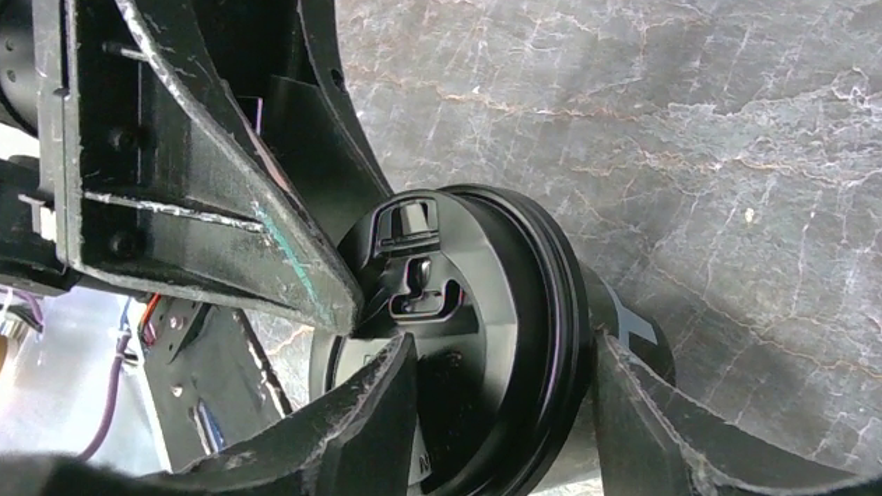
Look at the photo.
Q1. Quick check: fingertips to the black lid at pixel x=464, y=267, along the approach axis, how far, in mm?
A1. 8 mm

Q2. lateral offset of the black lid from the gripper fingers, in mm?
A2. left 9 mm

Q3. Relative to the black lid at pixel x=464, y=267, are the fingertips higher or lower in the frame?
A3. lower

